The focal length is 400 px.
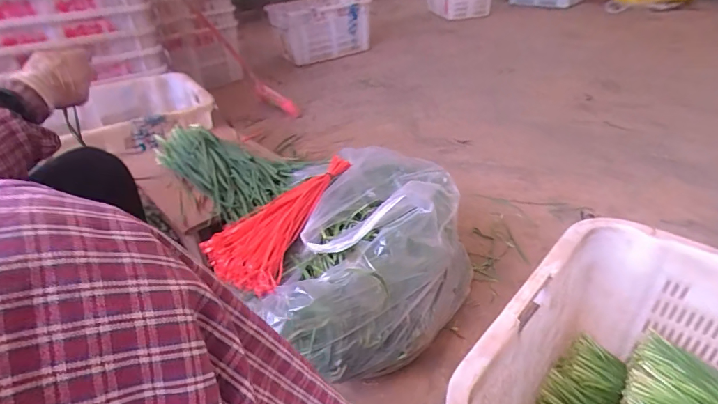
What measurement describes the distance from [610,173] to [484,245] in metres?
0.615

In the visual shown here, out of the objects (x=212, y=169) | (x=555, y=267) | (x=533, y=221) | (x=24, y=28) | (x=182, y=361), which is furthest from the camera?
(x=24, y=28)

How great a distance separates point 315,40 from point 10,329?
2.679 m

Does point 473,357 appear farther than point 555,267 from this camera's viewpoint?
No

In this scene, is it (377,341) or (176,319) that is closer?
(176,319)

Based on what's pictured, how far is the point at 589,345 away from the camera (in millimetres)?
706

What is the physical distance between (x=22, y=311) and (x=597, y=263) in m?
0.741

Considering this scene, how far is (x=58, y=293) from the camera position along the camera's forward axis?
123 millimetres

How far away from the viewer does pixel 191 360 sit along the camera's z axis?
137 mm

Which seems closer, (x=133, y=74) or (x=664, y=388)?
(x=664, y=388)

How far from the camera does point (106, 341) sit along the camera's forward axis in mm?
125

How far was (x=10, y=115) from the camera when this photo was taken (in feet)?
1.879

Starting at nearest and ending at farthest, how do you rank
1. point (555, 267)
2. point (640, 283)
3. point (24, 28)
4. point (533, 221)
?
point (555, 267) → point (640, 283) → point (533, 221) → point (24, 28)

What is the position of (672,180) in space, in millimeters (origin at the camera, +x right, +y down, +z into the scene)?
(1038, -73, 1330)

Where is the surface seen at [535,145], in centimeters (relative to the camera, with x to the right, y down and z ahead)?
(69.9, -22.2, 159.0)

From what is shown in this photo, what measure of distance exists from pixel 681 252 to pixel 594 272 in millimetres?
127

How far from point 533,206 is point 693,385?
2.493ft

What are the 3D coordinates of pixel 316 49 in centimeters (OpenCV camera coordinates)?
(-28.3, -101.1, 265.5)

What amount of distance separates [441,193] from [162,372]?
72.2 cm

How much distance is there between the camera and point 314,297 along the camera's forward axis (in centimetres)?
62.6

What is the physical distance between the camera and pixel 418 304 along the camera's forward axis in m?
0.765

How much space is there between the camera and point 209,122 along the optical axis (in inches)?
51.04

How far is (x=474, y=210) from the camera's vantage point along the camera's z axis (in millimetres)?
1288
